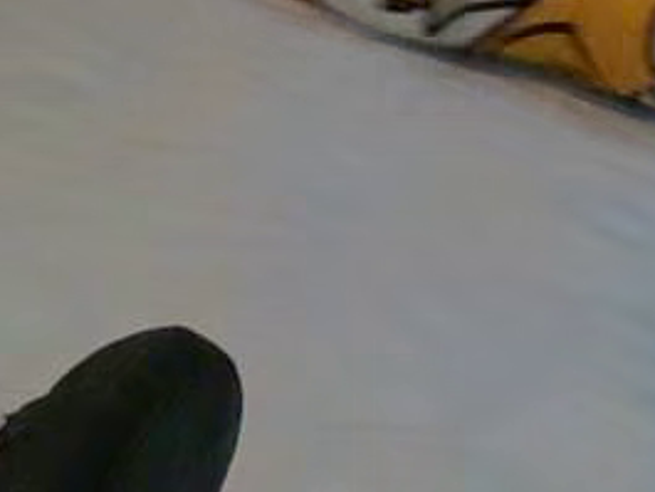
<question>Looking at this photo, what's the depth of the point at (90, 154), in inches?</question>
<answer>21.6 in</answer>
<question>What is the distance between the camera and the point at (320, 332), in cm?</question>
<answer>41.1 cm</answer>
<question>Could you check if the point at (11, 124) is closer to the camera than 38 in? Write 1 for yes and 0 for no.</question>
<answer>1</answer>
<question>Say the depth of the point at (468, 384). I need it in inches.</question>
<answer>14.8 in</answer>
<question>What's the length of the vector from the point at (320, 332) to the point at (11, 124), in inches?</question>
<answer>10.3 in</answer>
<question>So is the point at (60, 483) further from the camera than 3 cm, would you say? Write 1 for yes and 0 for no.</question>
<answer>1</answer>
